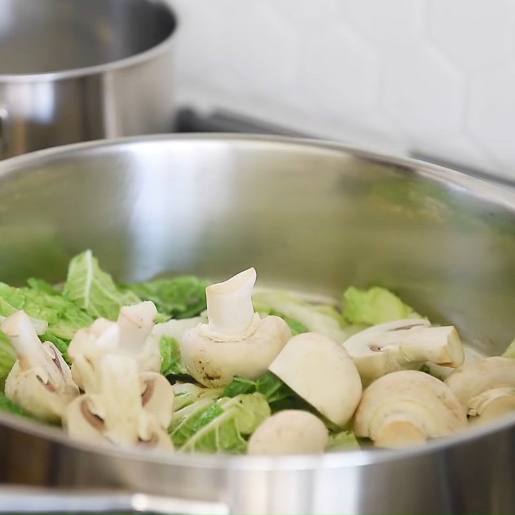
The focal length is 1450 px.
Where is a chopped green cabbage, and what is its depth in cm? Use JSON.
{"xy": [218, 423], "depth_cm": 53.1}
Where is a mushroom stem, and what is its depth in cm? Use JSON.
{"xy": [232, 304], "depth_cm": 54.4}
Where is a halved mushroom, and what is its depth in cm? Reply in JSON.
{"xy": [403, 347], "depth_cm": 56.7}
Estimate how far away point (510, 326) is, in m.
0.61
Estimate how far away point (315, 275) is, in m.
0.67
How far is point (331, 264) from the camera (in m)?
0.67
